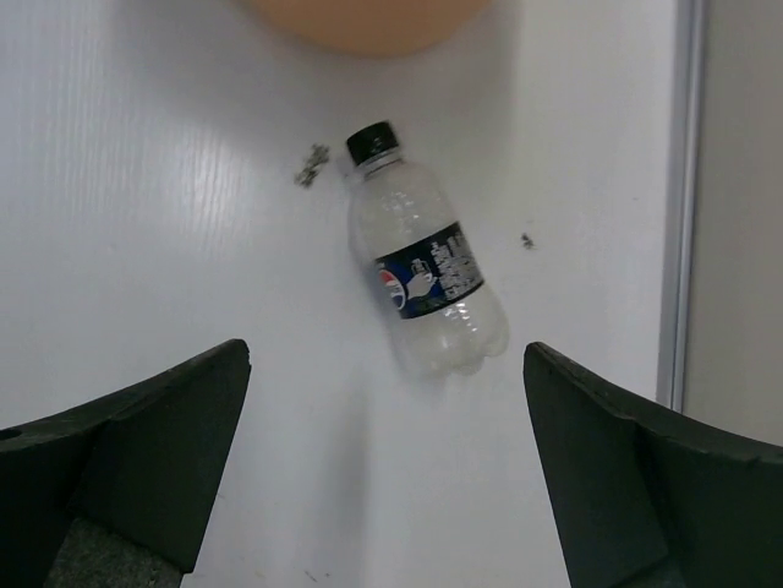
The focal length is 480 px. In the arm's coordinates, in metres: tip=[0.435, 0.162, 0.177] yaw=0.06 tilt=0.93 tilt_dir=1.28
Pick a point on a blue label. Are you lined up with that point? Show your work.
Blue label: at (431, 275)
Going straight down, the gripper lands at: (286, 318)
Offset right in the picture ≈ 0.079 m
Offset up in the picture ≈ 0.026 m
Picture right, in the arm's axes = (cos(yaw), sin(yaw)) = (cos(0.06), sin(0.06)) = (0.998, 0.060)
Picture up, in the arm's axes = (-sin(yaw), cos(yaw)) = (-0.060, 0.998)
Move = offset right * picture right + offset up * picture up = 0.079 * (0.998, 0.060) + 0.026 * (-0.060, 0.998) = (0.077, 0.031) m
Goal = tip + move = (0.435, 0.162) + (0.077, 0.031) = (0.512, 0.193) m
Distance to move = sqrt(0.077^2 + 0.031^2) = 0.083 m
Lined up (within 0.02 m)? 0.083 >= 0.02, so no
